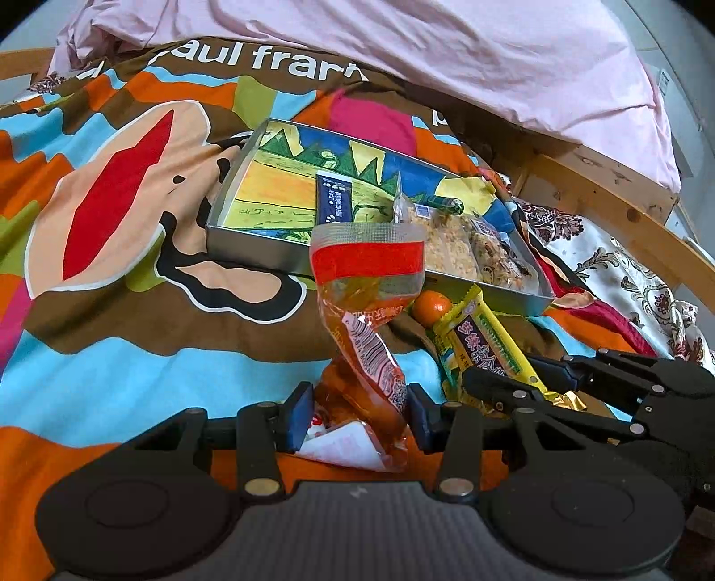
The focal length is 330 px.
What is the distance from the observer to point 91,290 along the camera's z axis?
138 millimetres

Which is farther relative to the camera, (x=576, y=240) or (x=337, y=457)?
(x=576, y=240)

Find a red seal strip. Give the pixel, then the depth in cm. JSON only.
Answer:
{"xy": [368, 260], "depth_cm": 11.5}

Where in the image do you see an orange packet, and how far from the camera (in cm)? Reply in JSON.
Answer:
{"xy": [364, 353], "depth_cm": 12.3}

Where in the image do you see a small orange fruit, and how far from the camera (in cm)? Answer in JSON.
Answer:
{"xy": [430, 305], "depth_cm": 25.9}

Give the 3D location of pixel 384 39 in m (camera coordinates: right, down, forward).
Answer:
(0.046, -0.515, 0.471)

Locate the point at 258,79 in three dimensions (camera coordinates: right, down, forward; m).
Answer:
(-0.155, -0.349, 0.394)

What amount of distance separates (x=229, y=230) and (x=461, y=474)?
221mm

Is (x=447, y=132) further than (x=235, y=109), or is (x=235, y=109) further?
(x=447, y=132)

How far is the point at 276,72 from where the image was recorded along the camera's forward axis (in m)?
0.411

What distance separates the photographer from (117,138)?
0.253m

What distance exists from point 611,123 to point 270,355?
82.3cm

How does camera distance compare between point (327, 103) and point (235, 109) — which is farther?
point (327, 103)

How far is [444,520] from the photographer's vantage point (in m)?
0.050

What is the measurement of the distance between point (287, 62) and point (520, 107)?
0.460 meters

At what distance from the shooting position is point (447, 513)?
52 millimetres

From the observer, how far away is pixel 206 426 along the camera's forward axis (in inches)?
3.31

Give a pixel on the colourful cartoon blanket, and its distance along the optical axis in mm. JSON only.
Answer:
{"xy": [112, 313], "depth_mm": 153}

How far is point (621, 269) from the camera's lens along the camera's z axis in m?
0.344

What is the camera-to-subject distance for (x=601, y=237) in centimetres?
39.3

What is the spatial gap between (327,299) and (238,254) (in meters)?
0.156
